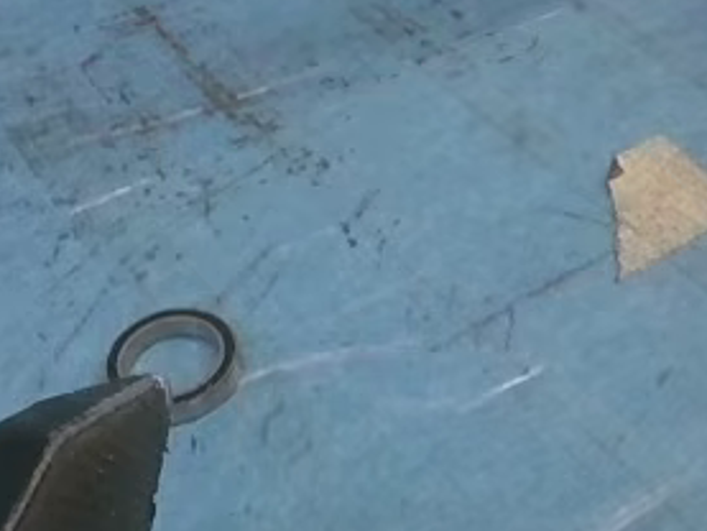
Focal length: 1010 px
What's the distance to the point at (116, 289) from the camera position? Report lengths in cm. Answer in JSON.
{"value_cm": 17.1}

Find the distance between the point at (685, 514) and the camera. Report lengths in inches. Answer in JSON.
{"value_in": 5.2}

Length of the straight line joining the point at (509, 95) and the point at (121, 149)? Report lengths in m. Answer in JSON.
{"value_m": 0.077}

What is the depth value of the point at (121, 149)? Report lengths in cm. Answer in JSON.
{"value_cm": 19.8}

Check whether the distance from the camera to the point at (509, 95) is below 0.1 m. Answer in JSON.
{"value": false}

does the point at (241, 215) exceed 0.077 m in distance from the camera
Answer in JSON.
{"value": true}

